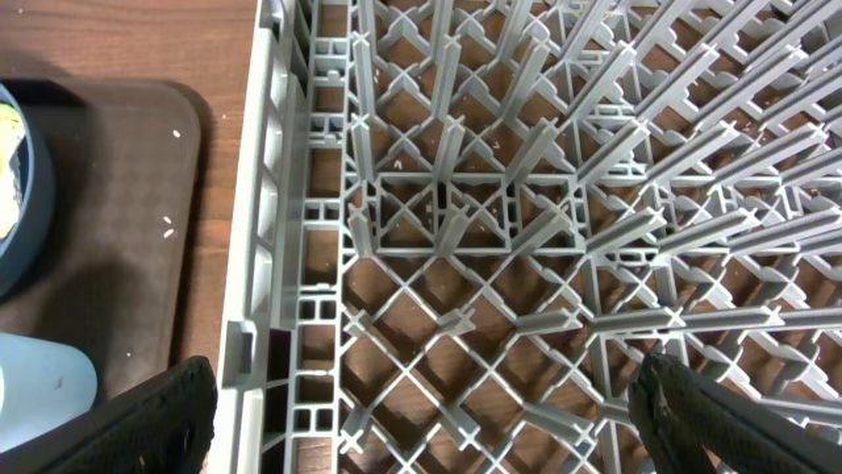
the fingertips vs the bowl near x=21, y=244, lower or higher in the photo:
lower
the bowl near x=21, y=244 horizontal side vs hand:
left
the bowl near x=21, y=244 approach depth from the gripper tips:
6.1 in
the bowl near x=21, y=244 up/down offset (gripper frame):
down by 1.5 in
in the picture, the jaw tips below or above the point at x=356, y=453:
above
